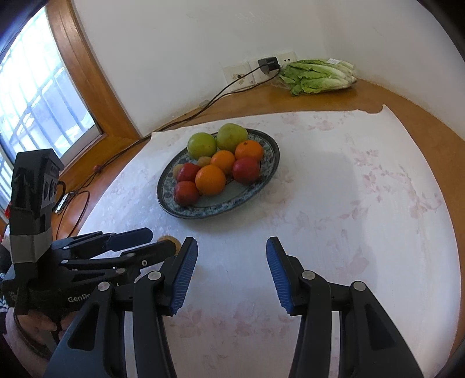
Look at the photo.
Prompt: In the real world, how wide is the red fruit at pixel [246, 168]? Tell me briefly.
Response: Close to 1.2 inches.

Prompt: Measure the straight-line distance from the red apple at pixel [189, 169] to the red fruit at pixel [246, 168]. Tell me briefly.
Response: roughly 2.9 inches

